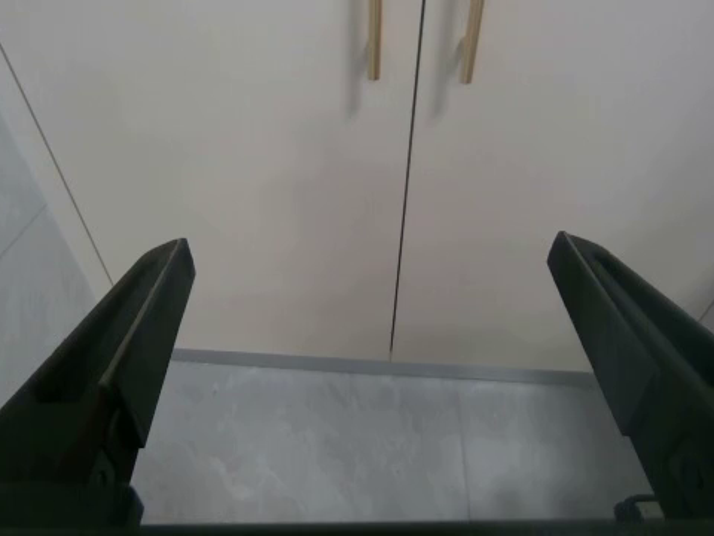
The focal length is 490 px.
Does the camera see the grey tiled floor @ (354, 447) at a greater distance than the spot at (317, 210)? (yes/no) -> yes
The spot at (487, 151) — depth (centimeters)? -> 52 cm from the camera.
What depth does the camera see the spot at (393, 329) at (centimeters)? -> Somewhere near 74 cm.
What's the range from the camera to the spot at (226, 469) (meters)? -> 0.77 m or so.
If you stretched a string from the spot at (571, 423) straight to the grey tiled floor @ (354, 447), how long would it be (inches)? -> It's about 15 in.
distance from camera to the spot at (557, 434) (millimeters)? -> Somewhere near 831 mm.
